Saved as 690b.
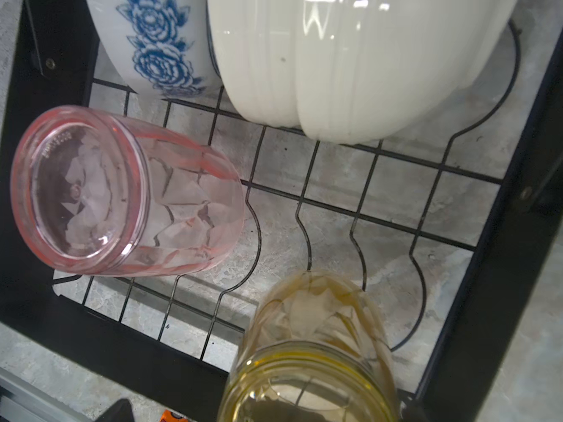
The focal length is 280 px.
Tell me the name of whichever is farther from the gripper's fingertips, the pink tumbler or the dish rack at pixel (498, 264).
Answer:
the dish rack
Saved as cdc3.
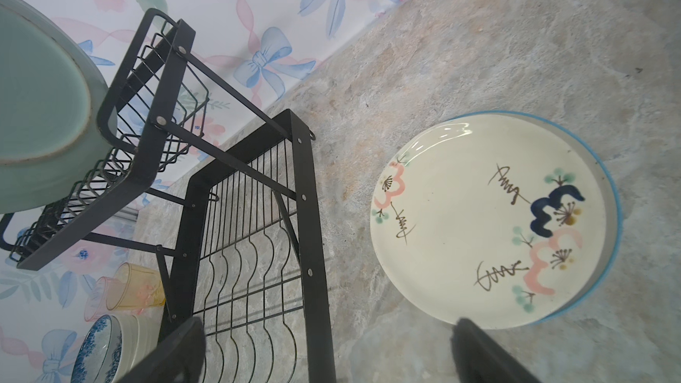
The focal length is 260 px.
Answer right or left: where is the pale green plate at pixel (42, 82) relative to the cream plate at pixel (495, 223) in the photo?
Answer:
left
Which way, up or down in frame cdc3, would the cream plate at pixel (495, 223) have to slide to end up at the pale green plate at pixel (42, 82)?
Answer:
up
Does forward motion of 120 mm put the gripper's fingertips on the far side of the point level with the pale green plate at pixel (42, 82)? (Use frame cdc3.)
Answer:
no
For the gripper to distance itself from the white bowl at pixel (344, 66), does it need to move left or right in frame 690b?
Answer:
left
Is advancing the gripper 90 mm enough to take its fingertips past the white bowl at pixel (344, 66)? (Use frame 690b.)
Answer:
yes
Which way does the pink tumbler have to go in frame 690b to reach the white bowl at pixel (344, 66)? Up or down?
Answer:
up
